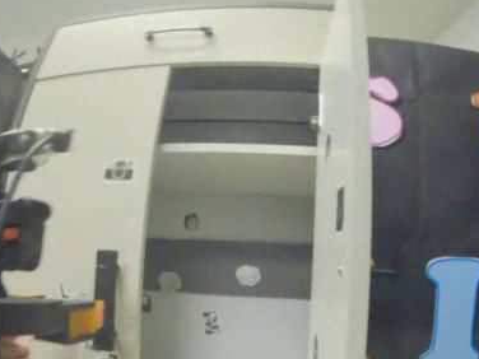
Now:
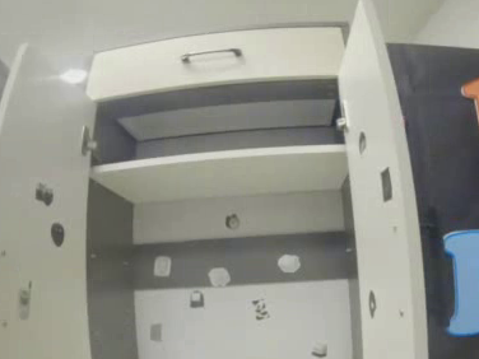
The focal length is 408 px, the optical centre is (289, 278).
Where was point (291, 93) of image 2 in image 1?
[265, 82]
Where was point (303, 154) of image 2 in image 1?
[269, 154]
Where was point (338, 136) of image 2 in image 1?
[310, 137]
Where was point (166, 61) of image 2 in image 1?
[130, 38]
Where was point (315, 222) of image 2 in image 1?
[283, 231]
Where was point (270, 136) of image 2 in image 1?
[245, 131]
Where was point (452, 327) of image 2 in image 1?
out of view
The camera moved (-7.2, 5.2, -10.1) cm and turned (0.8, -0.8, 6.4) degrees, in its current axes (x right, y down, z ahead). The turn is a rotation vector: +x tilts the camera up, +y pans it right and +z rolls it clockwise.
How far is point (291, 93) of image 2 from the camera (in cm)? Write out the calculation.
Match in image 1: (265, 82)
Lens distortion: too large to triangulate
Depth ≈ 70.4 cm
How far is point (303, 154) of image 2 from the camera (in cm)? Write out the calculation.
Match in image 1: (269, 154)
Lens distortion: too large to triangulate
Depth ≈ 66.2 cm
